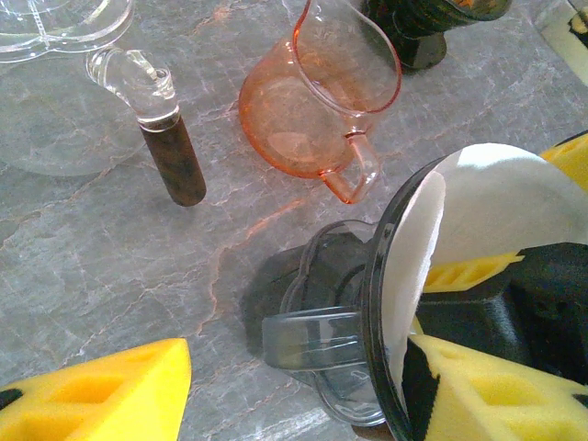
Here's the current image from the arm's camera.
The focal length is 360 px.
Point the gripper at the white paper filter @ (496, 202): going by the camera picture, up or down?
Answer:
up
whats the distance to the smoky plastic dripper @ (317, 276) from the gripper fingers
Use metres. Number only.
Answer:
0.077
Compute the depth of the white paper filter @ (496, 202) in camera coordinates. Use metres. Number only.
Answer:
0.123
I need to center on the white paper filter @ (496, 202). Shift left or right?
Answer:
right
